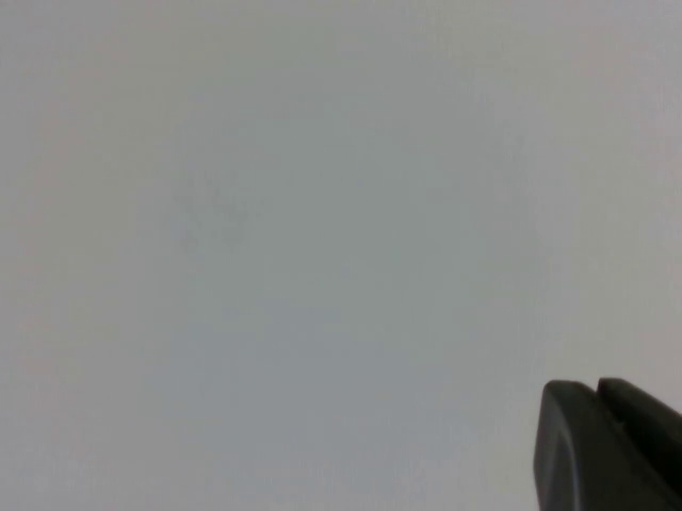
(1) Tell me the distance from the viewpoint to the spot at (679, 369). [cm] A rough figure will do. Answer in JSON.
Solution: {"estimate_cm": 33}
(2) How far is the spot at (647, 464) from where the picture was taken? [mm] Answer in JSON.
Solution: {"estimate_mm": 83}
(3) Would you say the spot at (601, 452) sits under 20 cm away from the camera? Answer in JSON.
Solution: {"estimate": true}
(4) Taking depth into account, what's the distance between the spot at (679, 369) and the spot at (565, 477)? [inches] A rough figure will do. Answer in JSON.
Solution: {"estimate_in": 11}
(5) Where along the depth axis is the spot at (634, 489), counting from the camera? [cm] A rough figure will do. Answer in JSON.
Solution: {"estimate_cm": 7}
